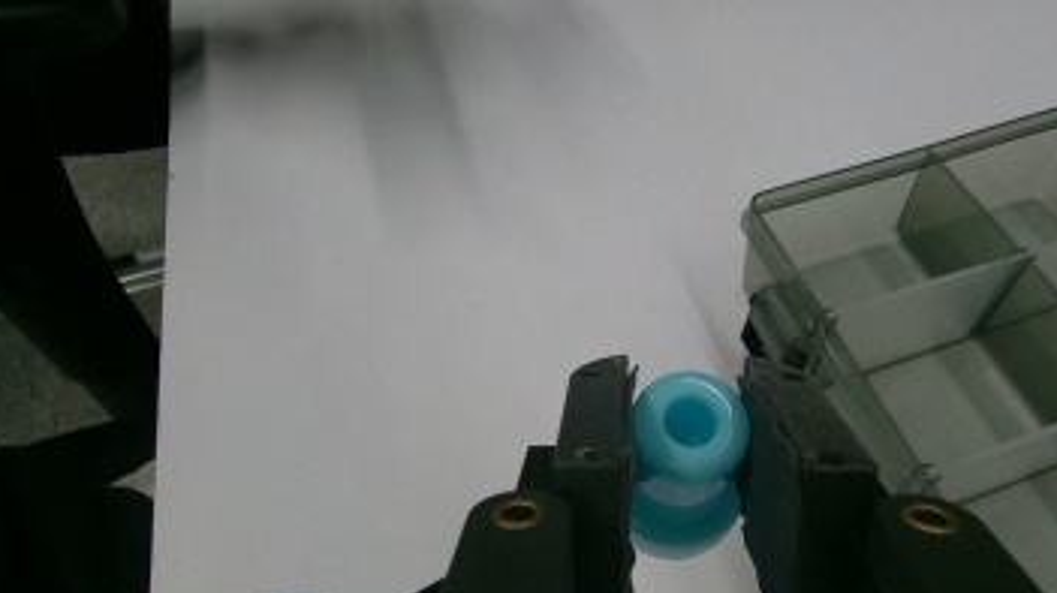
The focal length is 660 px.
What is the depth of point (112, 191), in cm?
136.6
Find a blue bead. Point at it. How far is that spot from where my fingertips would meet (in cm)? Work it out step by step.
Where the fingertips would meet: pixel (671, 399), depth ~ 11.2 cm
Blue bead: pixel (688, 410), depth ~ 8.3 cm
Forward = object depth - fingertip depth = 8.3 - 11.2 = -2.9 cm
Right of the fingertips ~ 0.0 cm
Down from the fingertips ~ 0.0 cm
Total distance = sqrt(forward**2 + right**2 + down**2) = sqrt((-2.9)**2 + 0.0**2 + 0.0**2) = 2.9 cm
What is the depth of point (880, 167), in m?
0.208
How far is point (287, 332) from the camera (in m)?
0.239
